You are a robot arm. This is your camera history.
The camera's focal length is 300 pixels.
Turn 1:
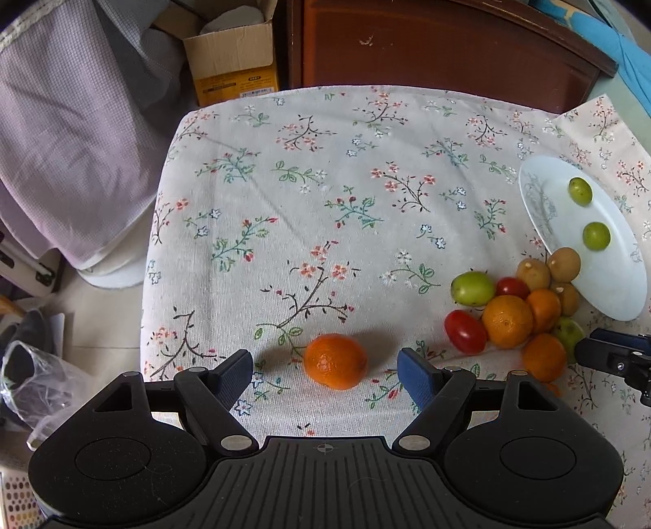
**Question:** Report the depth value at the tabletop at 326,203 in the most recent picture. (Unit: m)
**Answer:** That's 0.226 metres.

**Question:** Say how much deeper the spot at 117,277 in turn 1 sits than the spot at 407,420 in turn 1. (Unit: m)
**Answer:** It's 0.353 metres deeper.

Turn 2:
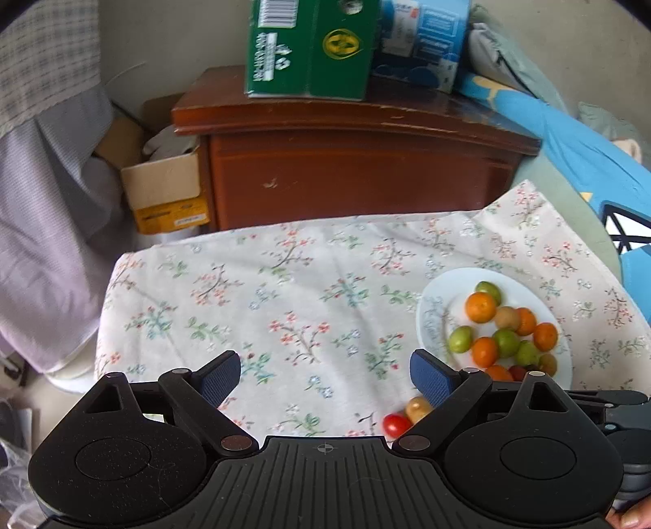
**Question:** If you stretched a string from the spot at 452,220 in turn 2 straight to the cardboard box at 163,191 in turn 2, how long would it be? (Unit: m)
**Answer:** ~0.442 metres

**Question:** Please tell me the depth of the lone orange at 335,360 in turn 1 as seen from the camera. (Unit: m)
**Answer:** Estimated at 0.145 metres.

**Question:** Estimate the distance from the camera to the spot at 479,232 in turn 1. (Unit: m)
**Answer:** The camera is 0.221 metres from the spot at 479,232 in turn 1.

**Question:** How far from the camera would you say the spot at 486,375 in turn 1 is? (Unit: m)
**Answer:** The depth is 0.170 metres.

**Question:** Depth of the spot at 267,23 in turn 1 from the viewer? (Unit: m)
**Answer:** Around 0.298 metres.

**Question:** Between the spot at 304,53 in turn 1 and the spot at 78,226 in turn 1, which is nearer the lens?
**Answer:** The spot at 304,53 in turn 1 is nearer.

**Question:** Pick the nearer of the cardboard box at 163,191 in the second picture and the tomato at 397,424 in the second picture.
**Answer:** I'd say the tomato.

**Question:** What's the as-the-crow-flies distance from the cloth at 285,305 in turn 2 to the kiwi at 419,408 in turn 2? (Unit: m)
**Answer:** Looks like 0.161 metres.

